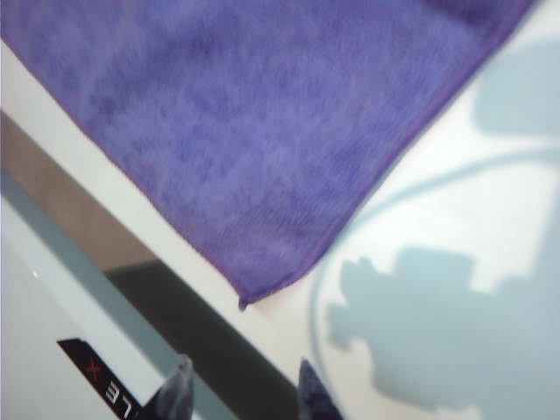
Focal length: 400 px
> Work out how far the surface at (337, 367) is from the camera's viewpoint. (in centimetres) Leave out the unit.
17.3
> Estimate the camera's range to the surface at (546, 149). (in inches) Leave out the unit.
4.9
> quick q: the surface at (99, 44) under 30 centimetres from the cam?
yes
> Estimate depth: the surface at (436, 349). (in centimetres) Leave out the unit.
15.0
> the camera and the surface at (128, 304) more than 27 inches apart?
no
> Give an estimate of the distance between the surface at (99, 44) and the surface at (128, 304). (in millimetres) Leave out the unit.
163
